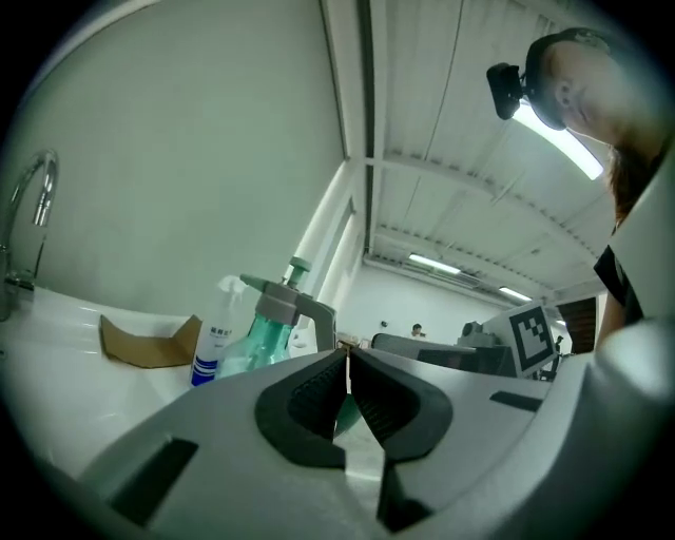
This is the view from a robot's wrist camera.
Prompt: What's the distance between point (317, 334) and point (426, 230), in inches?
Response: 128.2

Prompt: Is point (427, 166) nearer to the camera than point (220, 324), or the other way round?
Response: point (220, 324)

Prompt: Which one is closer to the lens, point (345, 197) or point (261, 269), in this image?
Response: point (261, 269)

Prompt: Depth-wise, which is further back, point (426, 230) or point (317, 334)?
Response: point (426, 230)

Prompt: How far would I have to move to get from point (345, 197) to point (211, 360) in a straight line, in inches?
Response: 63.2

Prompt: What's the camera depth reading for point (211, 360), in inches?
Response: 8.6

Prompt: Estimate the distance that separates point (261, 269) and point (220, 324). Use inches.
Response: 30.6

